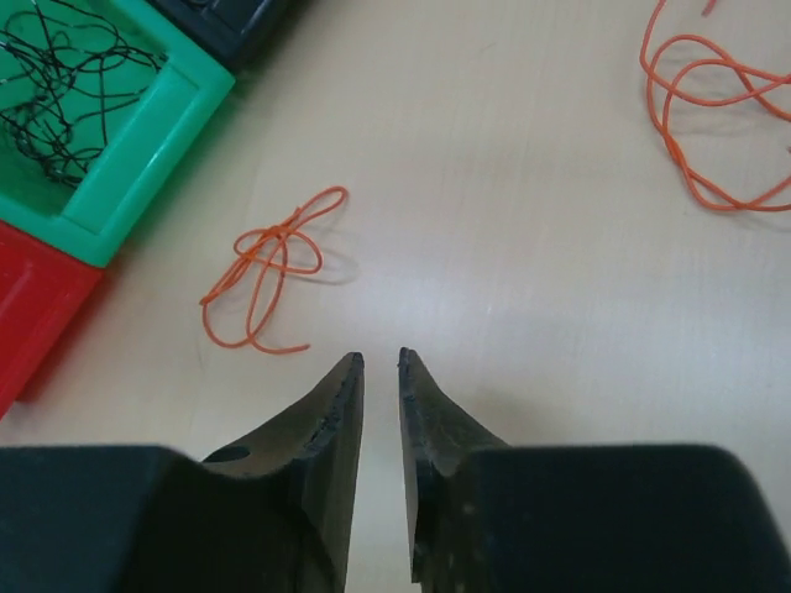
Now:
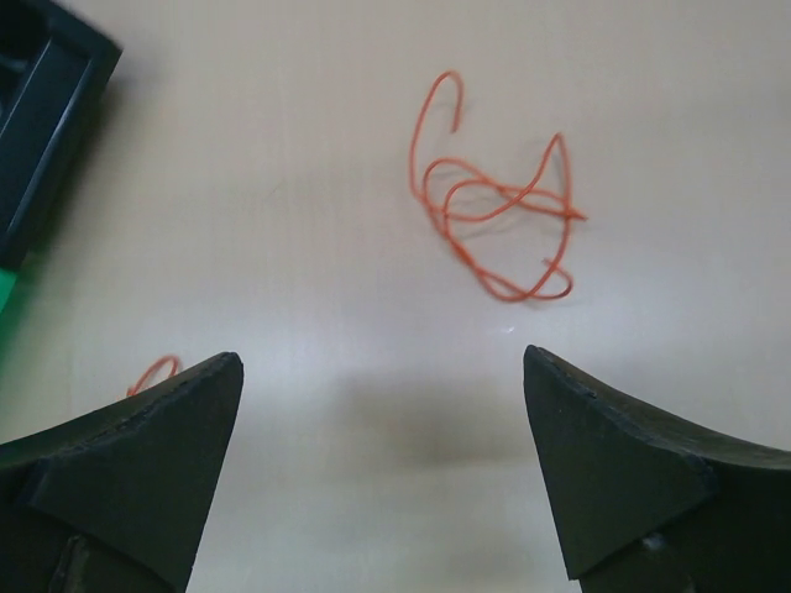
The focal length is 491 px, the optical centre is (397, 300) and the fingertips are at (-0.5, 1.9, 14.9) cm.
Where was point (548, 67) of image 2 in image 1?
out of view
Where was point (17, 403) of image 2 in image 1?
[205, 201]
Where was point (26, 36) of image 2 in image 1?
out of view
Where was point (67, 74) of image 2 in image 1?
out of view
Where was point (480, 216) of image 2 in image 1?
[713, 101]
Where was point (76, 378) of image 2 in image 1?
[255, 189]
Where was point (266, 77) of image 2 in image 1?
out of view
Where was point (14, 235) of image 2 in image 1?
[245, 39]
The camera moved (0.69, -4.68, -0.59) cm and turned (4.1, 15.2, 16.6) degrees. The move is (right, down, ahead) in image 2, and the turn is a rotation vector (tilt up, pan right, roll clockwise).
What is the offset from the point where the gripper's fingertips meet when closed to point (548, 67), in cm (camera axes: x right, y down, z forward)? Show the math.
In image 1: out of view, so can't triangulate
Depth by eye ≈ 24.0 cm
Right of the camera = (x − centre x) × depth ÷ focal length = (548 − 397) × 24.0 ÷ 491 = 7.4 cm
Down from the camera = (y − centre y) × depth ÷ focal length = (67 − 300) × 24.0 ÷ 491 = -11.4 cm
From the fingertips = (right, down, depth) − fingertips = (7.4, -11.4, 24.0) − (-0.5, 1.9, 14.9) = (7.9, -13.3, 9.1) cm
Between the fingers? no
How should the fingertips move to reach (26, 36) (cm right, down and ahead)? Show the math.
In image 1: out of view, so can't triangulate
Depth by eye ≈ 22.3 cm
Right of the camera ≈ -17.1 cm
Down from the camera ≈ -12.2 cm
From the fingertips = (right, down, depth) − fingertips = (-17.1, -12.2, 22.3) − (-0.5, 1.9, 14.9) = (-16.6, -14.1, 7.4) cm
Between the fingers? no
